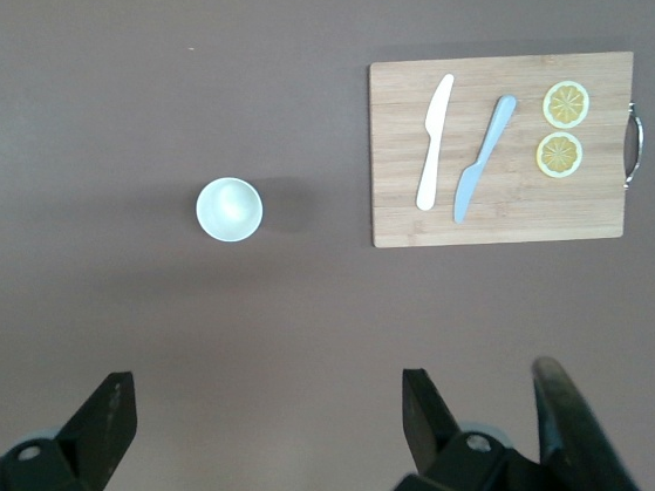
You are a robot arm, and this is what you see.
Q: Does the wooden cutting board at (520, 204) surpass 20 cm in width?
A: yes
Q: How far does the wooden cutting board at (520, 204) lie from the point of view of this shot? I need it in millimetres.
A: 591
